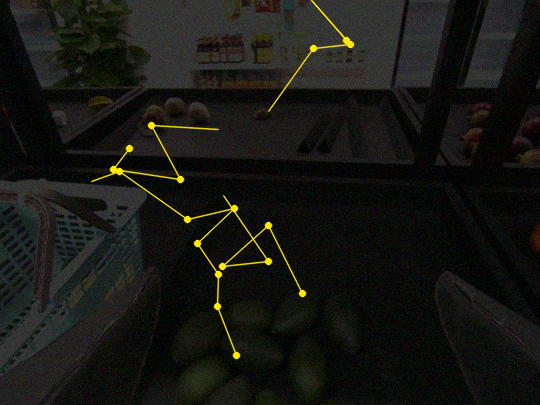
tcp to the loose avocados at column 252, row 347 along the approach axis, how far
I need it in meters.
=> 0.244
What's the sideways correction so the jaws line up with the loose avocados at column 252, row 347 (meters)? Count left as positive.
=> 0.034
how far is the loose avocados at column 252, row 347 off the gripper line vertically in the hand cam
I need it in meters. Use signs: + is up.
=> -0.352
